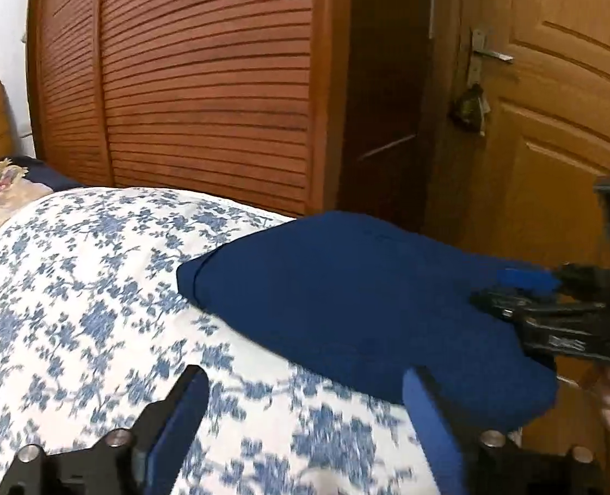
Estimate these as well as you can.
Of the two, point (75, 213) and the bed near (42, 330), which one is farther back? Point (75, 213)
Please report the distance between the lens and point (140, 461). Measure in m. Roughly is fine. Approximately 0.06 meters
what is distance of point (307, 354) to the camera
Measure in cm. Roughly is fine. Approximately 27 centimeters
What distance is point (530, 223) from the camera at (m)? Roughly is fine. Approximately 0.77 meters
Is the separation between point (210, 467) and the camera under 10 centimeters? No
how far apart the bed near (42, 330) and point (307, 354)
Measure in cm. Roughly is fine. Approximately 33 centimeters
